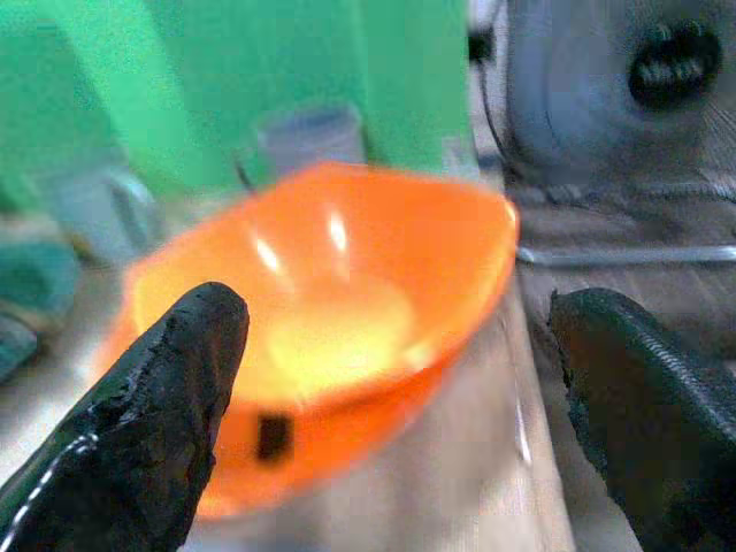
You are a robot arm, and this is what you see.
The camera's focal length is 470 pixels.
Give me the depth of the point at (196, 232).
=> Close to 27.5 centimeters.
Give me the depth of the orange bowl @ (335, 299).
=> Close to 28.1 centimeters.
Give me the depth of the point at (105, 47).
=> Close to 39.9 centimeters.
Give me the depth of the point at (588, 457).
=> Close to 8.6 centimeters.
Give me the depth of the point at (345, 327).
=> Close to 26.1 centimeters.
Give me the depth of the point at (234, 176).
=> Close to 45.2 centimeters.
